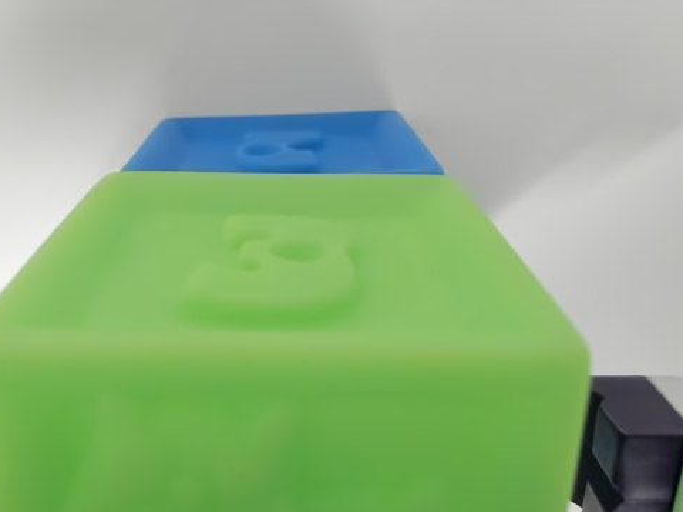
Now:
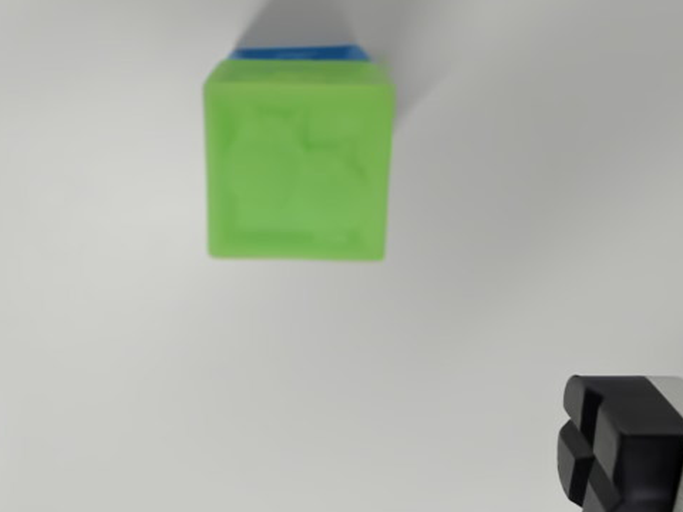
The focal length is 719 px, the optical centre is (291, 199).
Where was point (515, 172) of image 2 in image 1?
[679, 334]
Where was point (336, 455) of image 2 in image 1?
out of view
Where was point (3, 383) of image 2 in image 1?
out of view
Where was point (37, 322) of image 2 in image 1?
out of view
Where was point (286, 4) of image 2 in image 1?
[260, 37]
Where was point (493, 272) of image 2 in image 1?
hidden
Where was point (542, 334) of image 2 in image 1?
out of view
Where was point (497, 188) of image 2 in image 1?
[644, 360]
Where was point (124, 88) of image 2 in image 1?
out of view
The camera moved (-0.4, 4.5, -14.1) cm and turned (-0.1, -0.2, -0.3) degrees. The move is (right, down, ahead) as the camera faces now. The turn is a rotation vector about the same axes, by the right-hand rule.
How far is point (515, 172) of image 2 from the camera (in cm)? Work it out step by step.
Same point in image 1: (679, 334)
Lens distortion: small
Without the rotation = (679, 334) rotated by (0.1, 0.2, 0.3) degrees = (681, 335)
Disparity in x = 681 − 515 = 166 px
Pixels from centre = 681 − 291 = 390 px
Depth = (focal length × move right − pixels from centre × move ahead) / disparity = (719 × (-0.4) − 390 × (-14.1)) / 166 = (-287.6 − (-5499)) / 166 = 5211.4 / 166 = 31.4 cm
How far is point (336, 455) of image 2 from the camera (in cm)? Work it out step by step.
Same point in image 1: out of view, so can't triangulate
Depth by eye ≈ 36.4 cm
